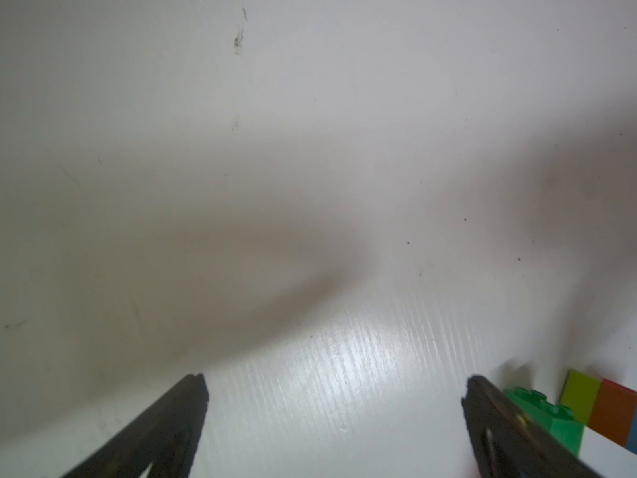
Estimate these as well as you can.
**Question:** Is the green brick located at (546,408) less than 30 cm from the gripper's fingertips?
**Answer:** yes

